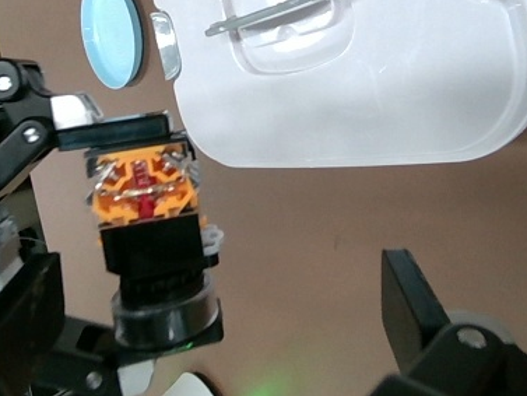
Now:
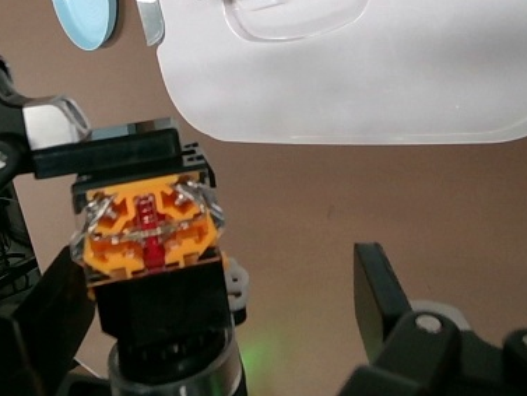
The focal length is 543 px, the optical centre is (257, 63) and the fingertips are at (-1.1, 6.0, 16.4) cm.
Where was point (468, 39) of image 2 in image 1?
[433, 69]
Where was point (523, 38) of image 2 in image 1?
[478, 67]
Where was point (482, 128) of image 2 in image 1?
[450, 147]
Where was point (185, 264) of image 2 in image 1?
[169, 216]
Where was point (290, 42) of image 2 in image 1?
[288, 75]
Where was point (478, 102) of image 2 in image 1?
[445, 124]
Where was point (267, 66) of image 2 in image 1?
[269, 96]
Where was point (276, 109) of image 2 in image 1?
[276, 135]
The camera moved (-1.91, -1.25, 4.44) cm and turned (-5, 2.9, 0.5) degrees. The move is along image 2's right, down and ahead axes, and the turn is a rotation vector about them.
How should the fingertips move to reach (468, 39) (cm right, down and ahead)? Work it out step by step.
Same point in image 1: (433, 69)
Lens distortion: small
Without the rotation = (433, 69) rotated by (5, -2.9, -0.5) degrees = (403, 20)
Parallax in x = 403 − 468 = -65 px
Pixels from centre = 403 − 257 = 146 px
Depth = (focal length × move right − pixels from centre × move ahead) ÷ parallax = (543 × (-1.91) − 146 × 4.44) ÷ (-65) = (-1037.13 − 648.24) ÷ (-65) = -1685.37 ÷ (-65) = 25.9 cm
Right of the camera = (x − centre x) × depth ÷ focal length = (468 − 257) × 25.9 ÷ 543 = 10.1 cm
Down from the camera = (y − centre y) × depth ÷ focal length = (39 − 63) × 25.9 ÷ 543 = -1.1 cm
From the fingertips = (right, down, depth) − fingertips = (10.1, -1.1, 25.9) − (-1.1, 6.0, 16.4) = (11.2, -7.1, 9.5) cm
Between the fingers? no
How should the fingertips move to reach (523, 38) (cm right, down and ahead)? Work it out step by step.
Same point in image 1: (478, 67)
Lens distortion: small
Without the rotation = (478, 67) rotated by (5, -2.9, -0.5) degrees = (447, 18)
Parallax in x = 447 − 523 = -76 px
Pixels from centre = 447 − 257 = 190 px
Depth = (focal length × move right − pixels from centre × move ahead) ÷ parallax = (543 × (-1.91) − 190 × 4.44) ÷ (-76) = (-1037.13 − 843.6) ÷ (-76) = -1880.73 ÷ (-76) = 24.7 cm
Right of the camera = (x − centre x) × depth ÷ focal length = (523 − 257) × 24.7 ÷ 543 = 12.1 cm
Down from the camera = (y − centre y) × depth ÷ focal length = (38 − 63) × 24.7 ÷ 543 = -1.1 cm
From the fingertips = (right, down, depth) − fingertips = (12.1, -1.1, 24.7) − (-1.1, 6.0, 16.4) = (13.2, -7.1, 8.3) cm
Between the fingers? no
